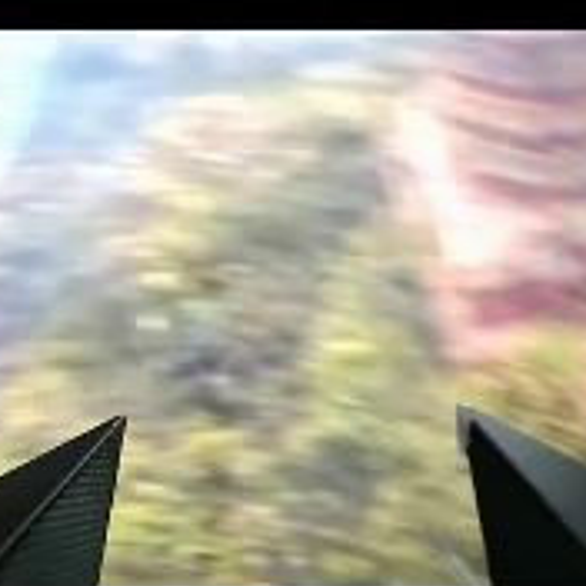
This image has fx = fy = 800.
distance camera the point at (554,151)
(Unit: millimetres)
Approximately 403 millimetres.
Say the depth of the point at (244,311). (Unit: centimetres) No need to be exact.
Approximately 38 centimetres.
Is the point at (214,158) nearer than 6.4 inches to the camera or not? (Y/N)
N.
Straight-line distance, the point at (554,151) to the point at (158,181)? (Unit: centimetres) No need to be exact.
Approximately 20 centimetres.
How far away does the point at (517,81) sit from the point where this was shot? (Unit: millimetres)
Approximately 401 millimetres.
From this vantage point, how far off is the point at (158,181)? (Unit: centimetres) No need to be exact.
Approximately 37 centimetres.
